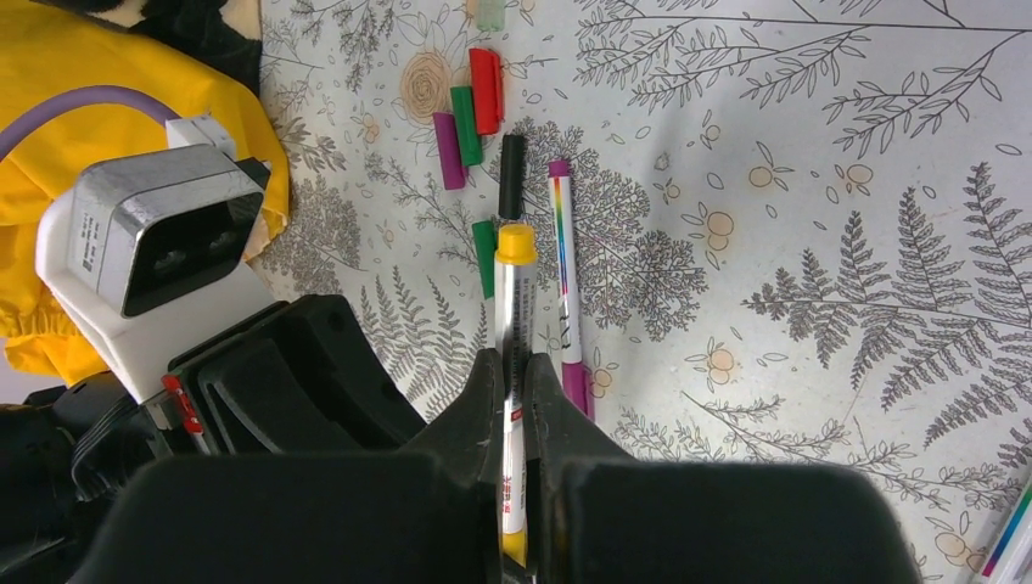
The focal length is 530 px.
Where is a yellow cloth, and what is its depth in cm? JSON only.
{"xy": [62, 55], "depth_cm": 36.5}
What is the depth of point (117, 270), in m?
0.141
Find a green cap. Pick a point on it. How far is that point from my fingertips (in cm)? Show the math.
Where the fingertips would meet: pixel (518, 363), depth ≈ 14.9 cm
Green cap: pixel (471, 152), depth ≈ 27.5 cm
Forward = object depth - fingertip depth = 27.5 - 14.9 = 12.6 cm
Right of the fingertips ≈ -2.5 cm
Down from the fingertips ≈ -9.4 cm
Total distance = sqrt(forward^2 + right^2 + down^2) = sqrt(12.6^2 + (-2.5)^2 + (-9.4)^2) = 15.9 cm
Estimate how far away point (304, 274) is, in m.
0.395
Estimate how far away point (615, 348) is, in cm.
26.1
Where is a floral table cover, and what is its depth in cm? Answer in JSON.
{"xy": [790, 134], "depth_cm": 20.0}
